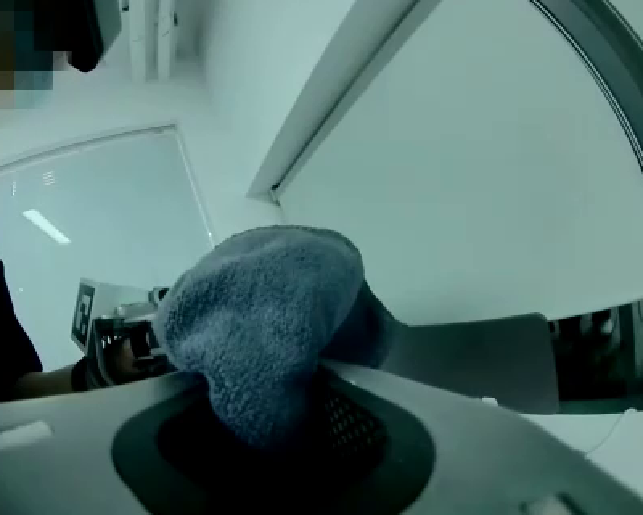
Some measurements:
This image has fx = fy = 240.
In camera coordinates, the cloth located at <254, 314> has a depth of 0.08 metres.
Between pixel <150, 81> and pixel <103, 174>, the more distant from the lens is pixel <150, 81>.
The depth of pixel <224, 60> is 0.98 metres.
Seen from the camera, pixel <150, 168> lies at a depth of 1.02 metres.
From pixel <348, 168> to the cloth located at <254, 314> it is 0.82 metres.
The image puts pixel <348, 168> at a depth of 0.82 metres.
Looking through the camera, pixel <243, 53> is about 0.82 metres away.
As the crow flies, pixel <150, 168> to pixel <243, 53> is 0.73 metres.
